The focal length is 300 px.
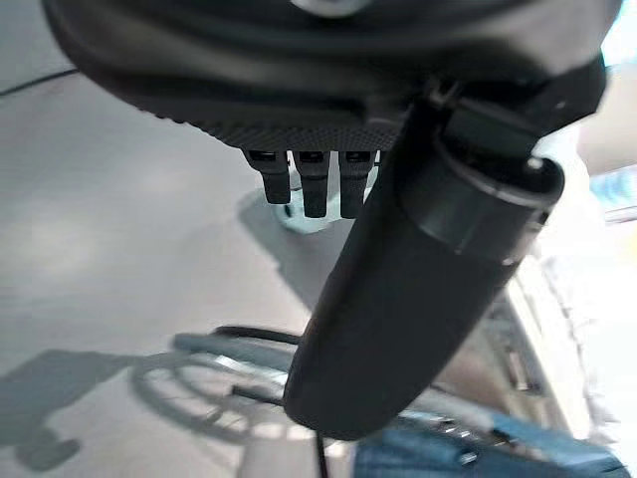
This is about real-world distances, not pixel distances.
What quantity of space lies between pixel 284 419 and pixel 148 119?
0.964 ft

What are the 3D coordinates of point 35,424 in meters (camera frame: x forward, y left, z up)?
(0.177, 0.179, -0.105)

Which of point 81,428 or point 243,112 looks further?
point 81,428

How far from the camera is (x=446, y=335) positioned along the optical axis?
0.062 m

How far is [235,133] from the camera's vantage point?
67mm

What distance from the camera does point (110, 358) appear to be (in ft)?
0.696

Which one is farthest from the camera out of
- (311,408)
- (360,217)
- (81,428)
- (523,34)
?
(81,428)

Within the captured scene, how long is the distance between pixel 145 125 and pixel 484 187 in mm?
299

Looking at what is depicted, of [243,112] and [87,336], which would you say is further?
[87,336]

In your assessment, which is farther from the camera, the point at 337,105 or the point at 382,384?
the point at 382,384

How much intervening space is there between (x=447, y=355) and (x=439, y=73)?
5.4cm

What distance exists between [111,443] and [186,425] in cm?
4.8

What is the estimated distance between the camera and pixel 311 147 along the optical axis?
0.074 m

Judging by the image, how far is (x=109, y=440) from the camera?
0.663ft

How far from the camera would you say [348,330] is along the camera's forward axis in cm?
6.8

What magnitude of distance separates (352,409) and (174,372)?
0.210 meters

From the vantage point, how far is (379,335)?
6.6cm

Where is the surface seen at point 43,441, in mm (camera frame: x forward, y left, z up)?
(178, 175, -116)

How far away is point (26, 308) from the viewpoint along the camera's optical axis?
0.186 meters

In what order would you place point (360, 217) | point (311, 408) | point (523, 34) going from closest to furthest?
point (523, 34) < point (360, 217) < point (311, 408)

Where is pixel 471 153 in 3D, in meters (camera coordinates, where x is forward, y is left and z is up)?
(0.048, -0.022, 0.015)

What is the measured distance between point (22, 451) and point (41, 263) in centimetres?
11.2

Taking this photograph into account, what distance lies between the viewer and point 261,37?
4.1 cm
